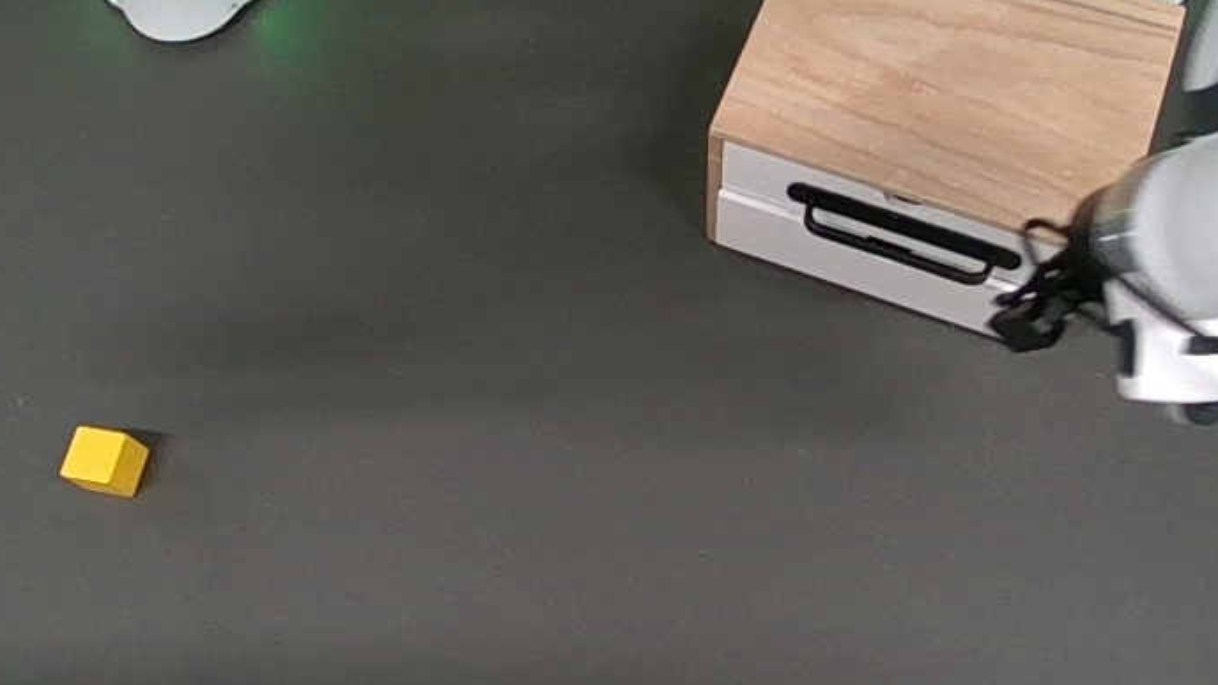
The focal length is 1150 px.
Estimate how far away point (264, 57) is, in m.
1.256
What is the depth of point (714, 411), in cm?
109.6
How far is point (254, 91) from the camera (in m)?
1.242
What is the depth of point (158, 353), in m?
1.139
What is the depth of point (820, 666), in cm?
101.1
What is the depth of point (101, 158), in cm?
122.2
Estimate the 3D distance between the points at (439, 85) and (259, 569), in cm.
53.4
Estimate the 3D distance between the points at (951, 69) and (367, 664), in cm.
72.1
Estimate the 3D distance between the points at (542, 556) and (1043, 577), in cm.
44.9
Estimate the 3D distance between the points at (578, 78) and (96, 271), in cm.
53.2
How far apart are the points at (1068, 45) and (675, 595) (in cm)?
58.2
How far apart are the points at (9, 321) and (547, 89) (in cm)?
59.3
